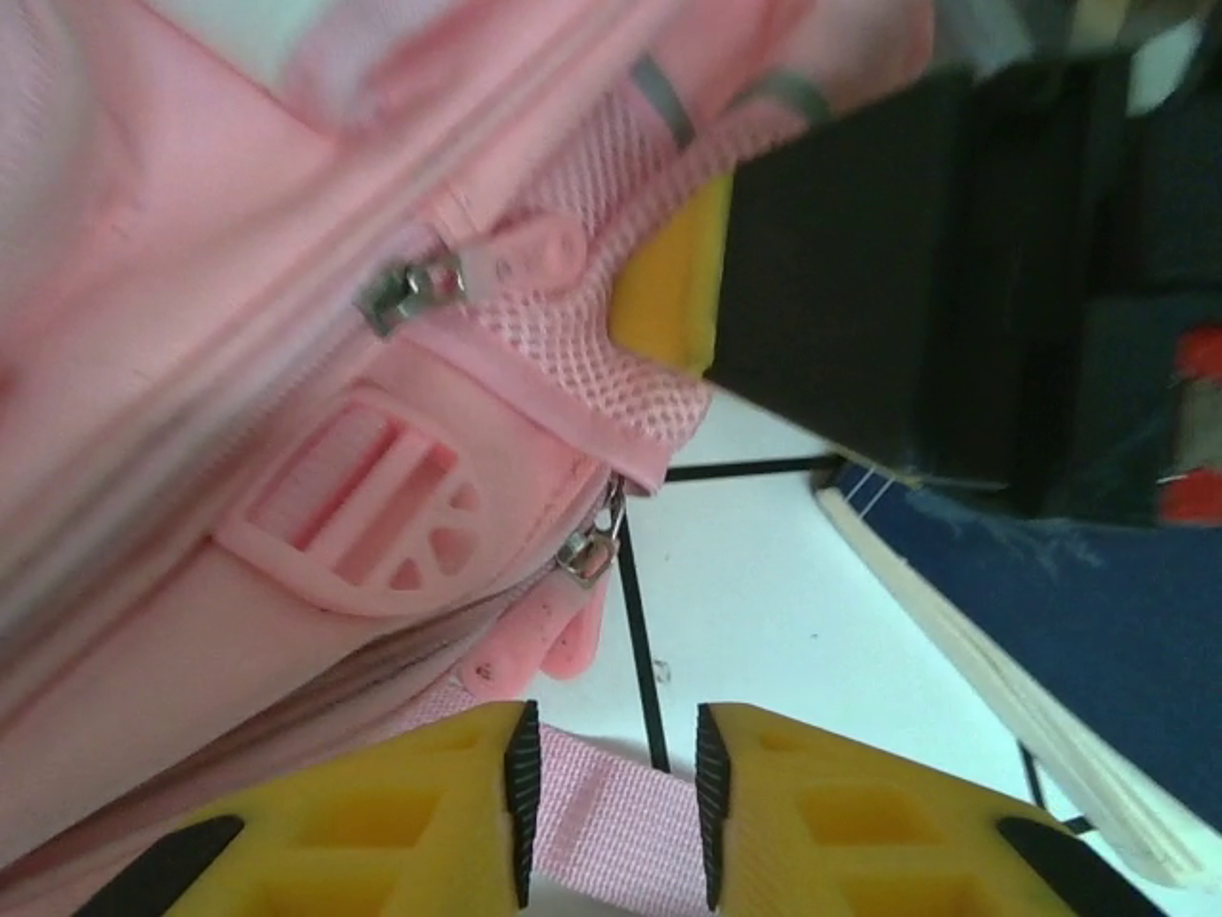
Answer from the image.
is the pink buckle over 6 cm wide
Write 1 for yes and 0 for no. Answer: 0
Judging from the image, how far is the pink buckle located at (363,520) from the bag located at (277,514)? (in cm) Tell me briefly. Answer: Around 1.3 cm.
Guess how far the pale grey reflective strip located at (787,86) is from the lens. (in cm) Answer in a sentence. Answer: It's roughly 14.5 cm from the lens.
